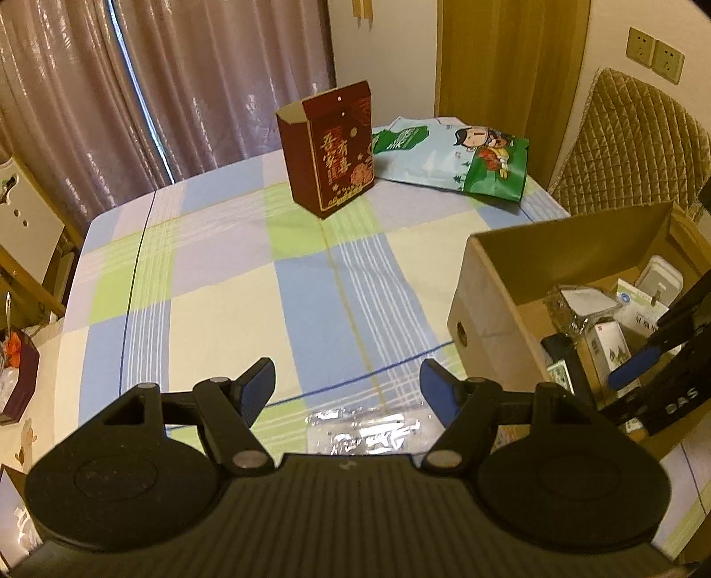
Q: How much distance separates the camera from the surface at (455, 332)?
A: Somewhere near 30.7 cm.
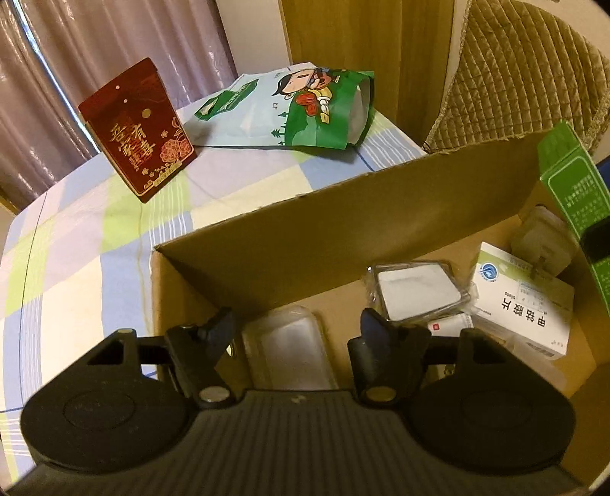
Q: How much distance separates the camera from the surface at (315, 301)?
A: Somewhere near 24.4 cm.
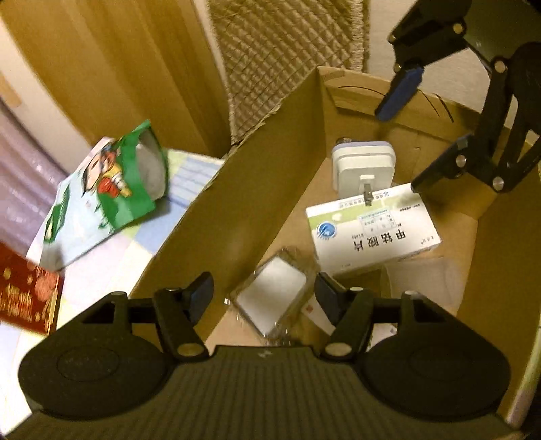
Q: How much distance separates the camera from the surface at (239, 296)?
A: Somewhere near 20.7 cm.
